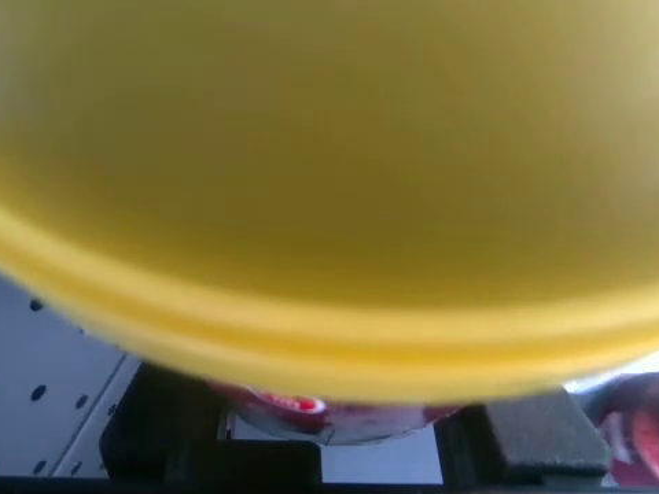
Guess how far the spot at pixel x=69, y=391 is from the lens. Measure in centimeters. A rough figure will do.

about 15 cm

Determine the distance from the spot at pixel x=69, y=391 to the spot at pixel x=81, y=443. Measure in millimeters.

about 33 mm

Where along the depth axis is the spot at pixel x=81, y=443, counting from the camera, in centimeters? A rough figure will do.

about 17 cm

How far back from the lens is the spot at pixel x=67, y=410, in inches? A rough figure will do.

about 6 in

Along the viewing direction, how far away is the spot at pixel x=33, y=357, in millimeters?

about 128 mm

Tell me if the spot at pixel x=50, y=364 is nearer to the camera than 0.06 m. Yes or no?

no

